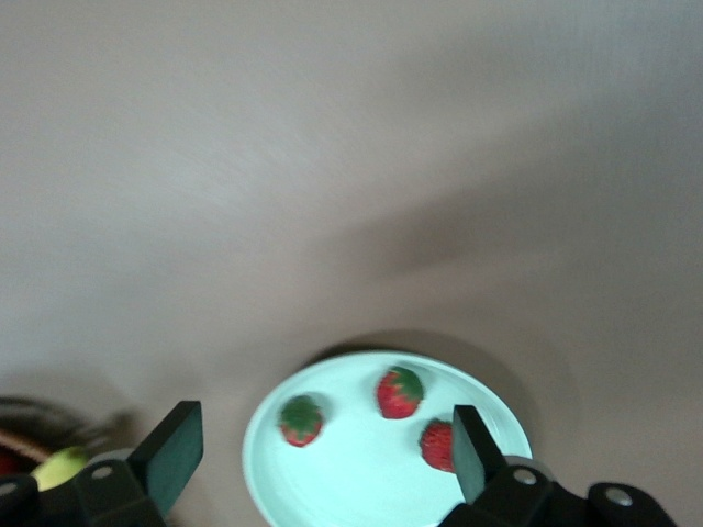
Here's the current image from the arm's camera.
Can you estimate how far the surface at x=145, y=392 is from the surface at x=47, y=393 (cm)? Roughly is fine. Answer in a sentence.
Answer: As the crow flies, the surface at x=47, y=393 to the surface at x=145, y=392 is 8 centimeters.
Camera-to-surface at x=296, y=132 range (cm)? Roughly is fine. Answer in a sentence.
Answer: From where the picture was taken, the surface at x=296, y=132 is about 25 centimeters away.
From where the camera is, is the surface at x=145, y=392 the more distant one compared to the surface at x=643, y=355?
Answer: yes
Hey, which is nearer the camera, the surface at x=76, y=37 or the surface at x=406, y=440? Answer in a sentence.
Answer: Looking at the surface at x=76, y=37 and the surface at x=406, y=440, the camera sits closer to the surface at x=76, y=37.
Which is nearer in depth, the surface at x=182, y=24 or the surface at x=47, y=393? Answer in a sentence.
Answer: In the depth comparison of the surface at x=182, y=24 and the surface at x=47, y=393, the closer one is the surface at x=182, y=24.
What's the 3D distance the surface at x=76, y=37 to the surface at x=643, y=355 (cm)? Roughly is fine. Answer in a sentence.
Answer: The segment joining the surface at x=76, y=37 and the surface at x=643, y=355 has a length of 40 centimeters.
